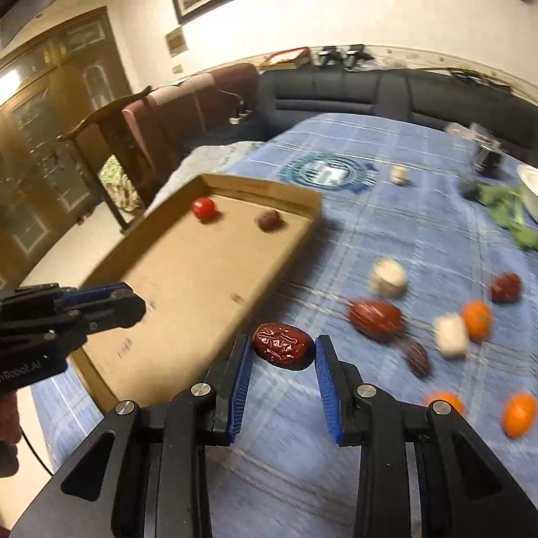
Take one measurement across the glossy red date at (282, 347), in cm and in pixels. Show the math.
Real size ~ 2.1 cm
Endpoints: (277, 367), (290, 325)
Apparent size = sqrt((290 - 277)**2 + (367 - 325)**2) = 44 px
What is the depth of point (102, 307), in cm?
12.6
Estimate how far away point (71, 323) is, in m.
0.099
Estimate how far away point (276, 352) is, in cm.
11.0
